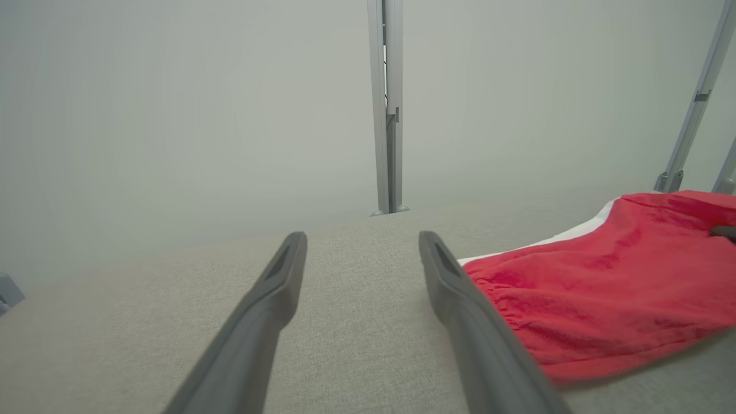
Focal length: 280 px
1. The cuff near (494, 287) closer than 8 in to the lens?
No.
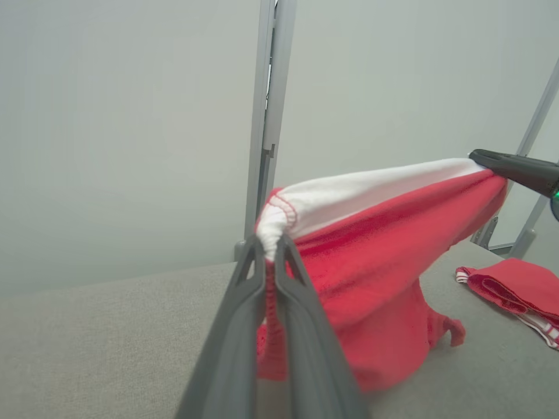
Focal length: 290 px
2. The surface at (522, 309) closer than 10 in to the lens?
No.
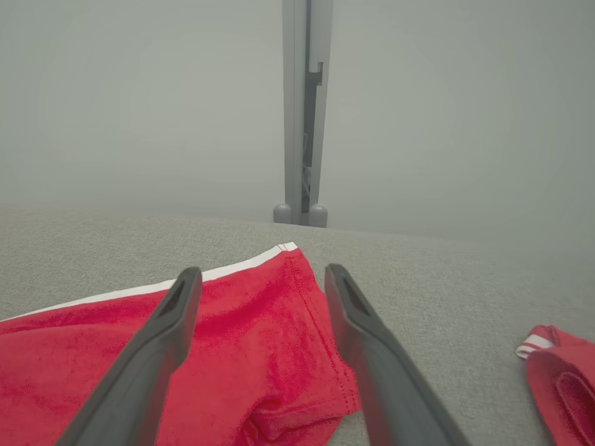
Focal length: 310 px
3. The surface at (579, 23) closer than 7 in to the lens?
No.
